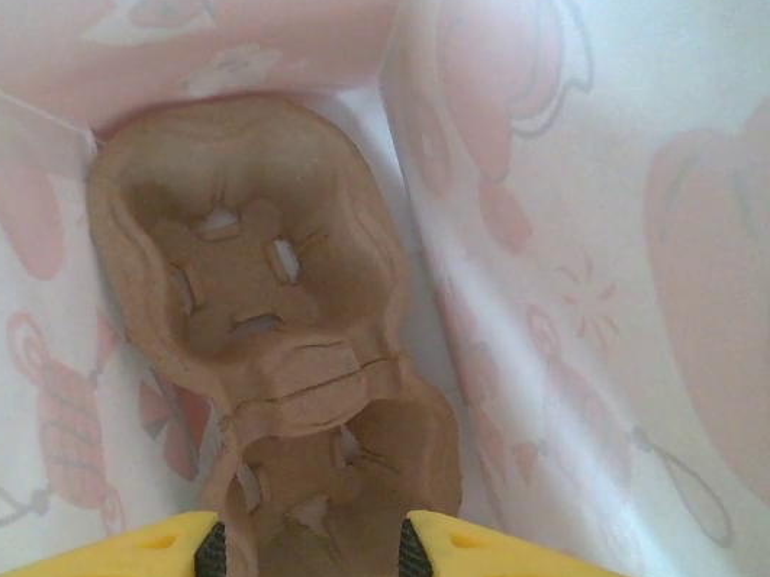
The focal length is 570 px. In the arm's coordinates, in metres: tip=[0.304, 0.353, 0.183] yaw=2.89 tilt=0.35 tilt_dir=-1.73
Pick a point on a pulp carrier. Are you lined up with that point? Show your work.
Pulp carrier: at (261, 355)
Spot straight below the gripper: (323, 394)
Error right in the image ≈ -0.021 m
Error up in the image ≈ 0.013 m
Image right, in the arm's axes = (cos(yaw), sin(yaw)) = (cos(2.89), sin(2.89)) = (-0.969, 0.249)
Image up, in the arm's axes = (-sin(yaw), cos(yaw)) = (-0.249, -0.969)
Move = error right · image right + error up · image up = -0.021 · (-0.969, 0.249) + 0.013 · (-0.249, -0.969) = (0.017, -0.018) m
New position = tip + move = (0.304, 0.353) + (0.017, -0.018) = (0.321, 0.335) m
Length of the move = √(0.017² + (-0.018)²) = 0.025 m
Lined up (within 0.02 m)? 0.025 ≥ 0.02, so no
